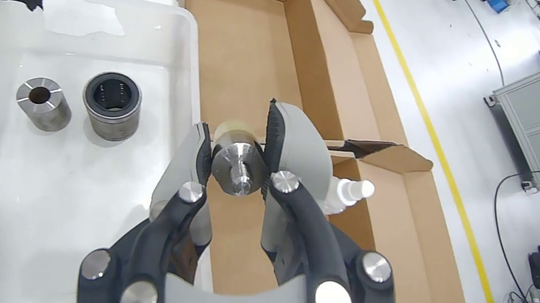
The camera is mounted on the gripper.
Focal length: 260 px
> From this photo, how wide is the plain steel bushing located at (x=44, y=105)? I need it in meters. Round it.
~0.04 meters
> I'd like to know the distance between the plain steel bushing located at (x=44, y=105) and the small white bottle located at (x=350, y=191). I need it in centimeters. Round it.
~30 centimeters
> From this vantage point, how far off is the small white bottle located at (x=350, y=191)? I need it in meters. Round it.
~0.24 meters
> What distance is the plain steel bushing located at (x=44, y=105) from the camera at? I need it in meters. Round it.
~0.24 meters
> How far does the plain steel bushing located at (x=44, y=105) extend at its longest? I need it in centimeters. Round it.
~6 centimeters
